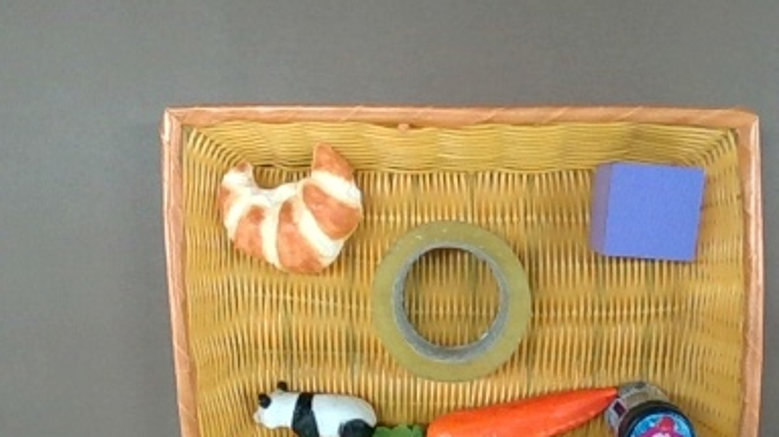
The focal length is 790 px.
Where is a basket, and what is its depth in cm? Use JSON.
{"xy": [507, 169], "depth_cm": 57.3}
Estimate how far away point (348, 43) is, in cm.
57.3
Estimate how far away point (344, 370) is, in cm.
59.9
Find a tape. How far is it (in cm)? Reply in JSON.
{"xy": [444, 362], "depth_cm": 56.1}
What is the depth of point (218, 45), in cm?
57.7
